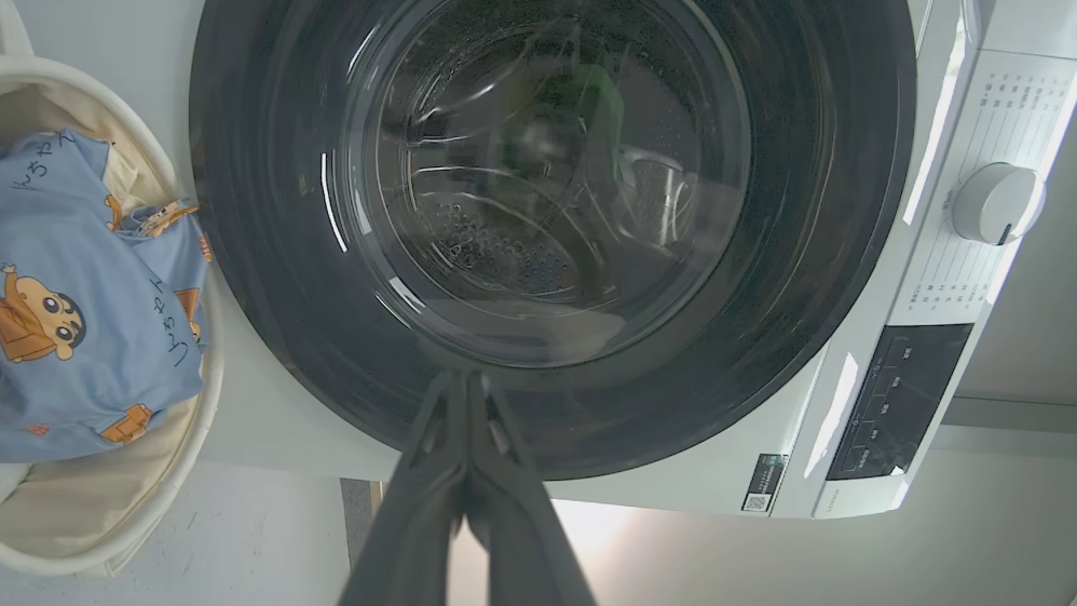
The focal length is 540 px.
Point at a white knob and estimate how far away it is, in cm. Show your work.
Pixel: (998, 180)
Opposite edges: (988, 243), (1009, 164)
Size in the image = √((1009 − 988)² + (243 − 164)²) = 82 px
True size ≈ 5.8 cm
Distance from the camera = focal length × true size / size in the image = 540 × 5.8 / 82 = 38.2 cm
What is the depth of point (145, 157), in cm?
39.2
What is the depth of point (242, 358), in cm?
51.8
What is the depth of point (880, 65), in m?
0.327
